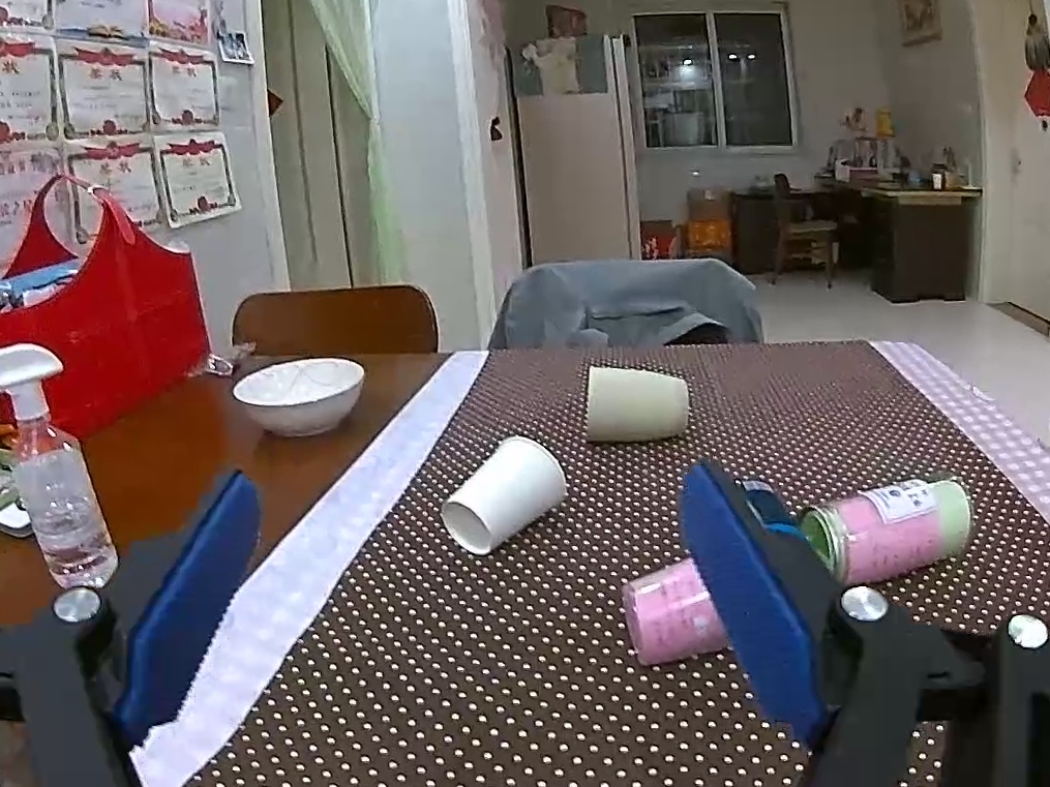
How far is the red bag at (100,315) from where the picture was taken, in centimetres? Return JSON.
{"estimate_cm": 81.9}

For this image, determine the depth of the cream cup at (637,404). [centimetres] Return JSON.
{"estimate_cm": 62.1}

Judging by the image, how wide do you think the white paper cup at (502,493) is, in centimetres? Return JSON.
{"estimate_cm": 6.2}

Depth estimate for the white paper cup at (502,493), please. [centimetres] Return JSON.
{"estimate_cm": 48.4}

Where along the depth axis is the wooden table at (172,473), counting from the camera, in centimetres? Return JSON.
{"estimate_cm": 65.8}

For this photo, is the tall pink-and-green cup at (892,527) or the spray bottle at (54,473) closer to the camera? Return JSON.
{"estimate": "tall pink-and-green cup"}

